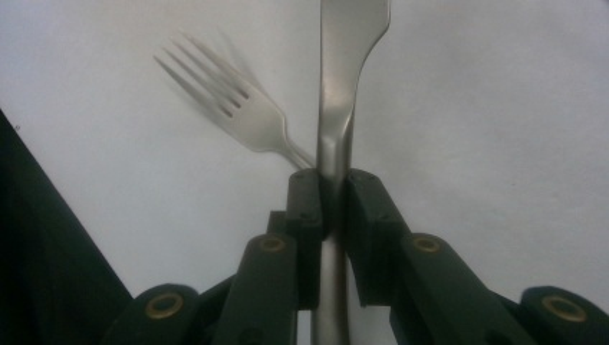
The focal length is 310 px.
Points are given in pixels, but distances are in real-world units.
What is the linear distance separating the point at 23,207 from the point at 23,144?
0.035 meters

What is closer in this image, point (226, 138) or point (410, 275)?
point (410, 275)

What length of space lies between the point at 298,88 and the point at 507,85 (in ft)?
0.297

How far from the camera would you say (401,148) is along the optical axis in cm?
13.6

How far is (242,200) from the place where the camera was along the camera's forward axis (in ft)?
0.479

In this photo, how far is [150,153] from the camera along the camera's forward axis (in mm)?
157

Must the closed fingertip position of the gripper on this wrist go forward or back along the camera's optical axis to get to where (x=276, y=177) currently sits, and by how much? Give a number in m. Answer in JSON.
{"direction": "forward", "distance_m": 0.032}

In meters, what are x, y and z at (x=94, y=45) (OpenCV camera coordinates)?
(-0.115, -0.070, 0.170)

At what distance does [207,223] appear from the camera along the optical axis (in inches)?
5.82

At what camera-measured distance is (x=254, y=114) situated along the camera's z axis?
14.6cm

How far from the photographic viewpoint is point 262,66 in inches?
5.97

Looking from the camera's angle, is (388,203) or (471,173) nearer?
(388,203)

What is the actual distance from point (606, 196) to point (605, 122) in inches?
1.15

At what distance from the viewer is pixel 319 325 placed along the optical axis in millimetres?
92

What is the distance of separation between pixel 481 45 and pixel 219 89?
12.1 centimetres

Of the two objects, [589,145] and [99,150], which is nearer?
[589,145]

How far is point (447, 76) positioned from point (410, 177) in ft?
0.155

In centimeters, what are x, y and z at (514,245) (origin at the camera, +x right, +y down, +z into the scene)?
(8.5, 2.9, 12.5)

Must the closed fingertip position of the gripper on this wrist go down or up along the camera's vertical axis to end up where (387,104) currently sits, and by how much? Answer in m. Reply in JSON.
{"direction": "up", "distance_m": 0.037}

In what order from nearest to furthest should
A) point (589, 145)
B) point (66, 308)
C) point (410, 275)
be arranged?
point (410, 275) < point (589, 145) < point (66, 308)

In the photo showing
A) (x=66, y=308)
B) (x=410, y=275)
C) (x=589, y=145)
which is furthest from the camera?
(x=66, y=308)

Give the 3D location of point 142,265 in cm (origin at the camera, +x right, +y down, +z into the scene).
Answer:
(-7.8, 4.5, 15.1)

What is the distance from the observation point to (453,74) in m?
0.136

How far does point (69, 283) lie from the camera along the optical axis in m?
0.156

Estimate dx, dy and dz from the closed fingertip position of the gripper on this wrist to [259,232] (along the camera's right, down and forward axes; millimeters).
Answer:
(-29, 21, 31)

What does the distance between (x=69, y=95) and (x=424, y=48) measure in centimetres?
18.5

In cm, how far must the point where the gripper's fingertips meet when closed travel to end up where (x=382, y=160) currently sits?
3.8
